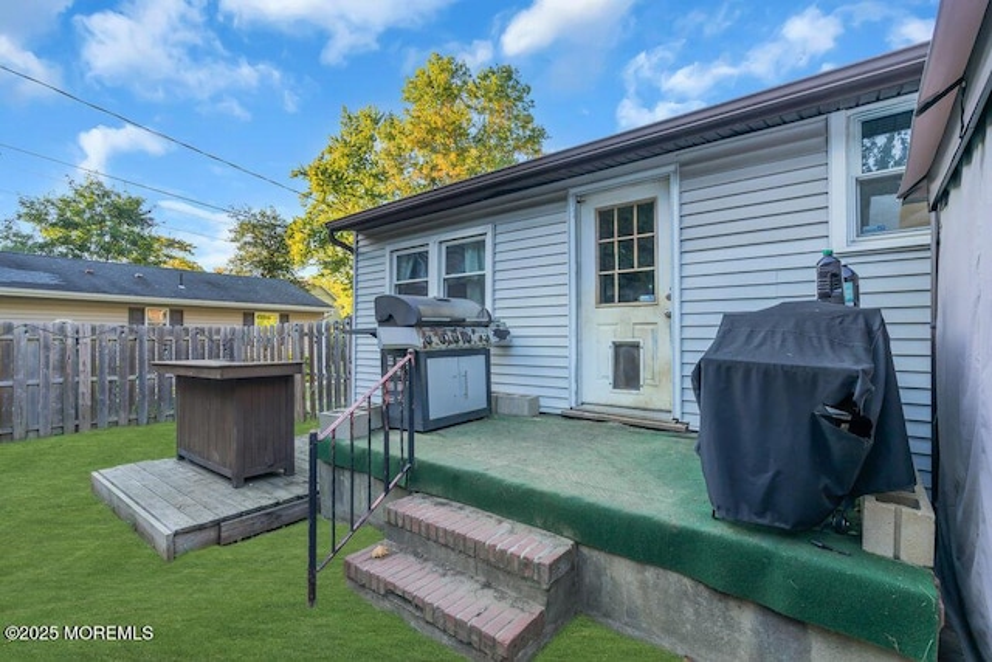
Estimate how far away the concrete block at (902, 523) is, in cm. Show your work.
Opposite edges: (920, 479), (920, 566)
Real size ≈ 31.1 cm
Apparent size = 566 − 479 = 87 px
Focal length ≈ 450 px
Distance = focal length × real size ÷ apparent size = 450 × 31.1 ÷ 87 = 160.9 cm
